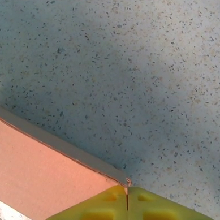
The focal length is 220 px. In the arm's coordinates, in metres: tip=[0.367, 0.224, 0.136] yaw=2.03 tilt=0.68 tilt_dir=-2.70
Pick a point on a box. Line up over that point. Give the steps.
Box: at (17, 159)
Spot straight below the gripper: (125, 180)
Offset right in the image ≈ -0.059 m
Offset up in the image ≈ 0.017 m
Image right, in the arm's axes = (cos(yaw), sin(yaw)) = (cos(2.03), sin(2.03)) = (-0.443, 0.896)
Image up, in the arm's axes = (-sin(yaw), cos(yaw)) = (-0.896, -0.443)
Move = offset right * image right + offset up * image up = -0.059 * (-0.443, 0.896) + 0.017 * (-0.896, -0.443) = (0.011, -0.060) m
New position = tip + move = (0.367, 0.224) + (0.011, -0.060) = (0.378, 0.164) m
Distance to move = sqrt(0.011^2 + (-0.060)^2) = 0.061 m
Lined up already (within 0.02 m)? 0.061 >= 0.02, so no
